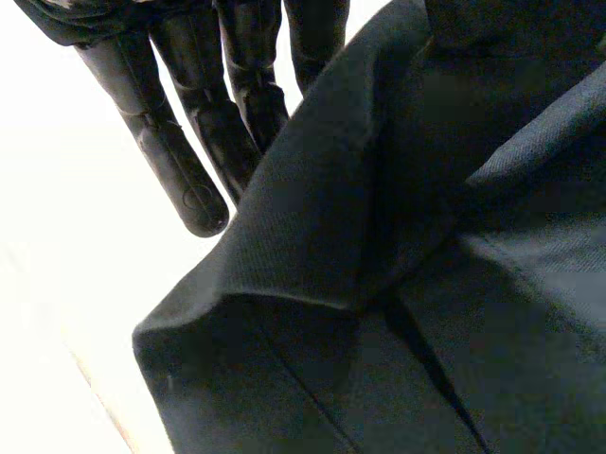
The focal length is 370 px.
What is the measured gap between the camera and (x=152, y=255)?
58.4 centimetres

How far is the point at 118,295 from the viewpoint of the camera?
58.8 cm

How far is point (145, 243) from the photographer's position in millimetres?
582

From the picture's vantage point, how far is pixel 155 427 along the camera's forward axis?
0.62m
